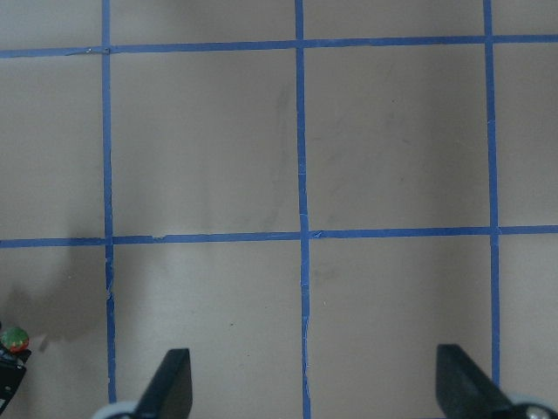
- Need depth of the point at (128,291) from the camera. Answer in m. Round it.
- 0.51 m
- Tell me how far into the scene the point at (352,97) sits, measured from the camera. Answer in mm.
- 504 mm
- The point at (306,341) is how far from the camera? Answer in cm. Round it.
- 51 cm
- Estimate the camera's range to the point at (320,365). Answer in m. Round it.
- 0.51 m
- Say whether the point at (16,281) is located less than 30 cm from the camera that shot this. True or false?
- false
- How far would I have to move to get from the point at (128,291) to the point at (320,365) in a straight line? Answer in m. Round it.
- 0.26 m
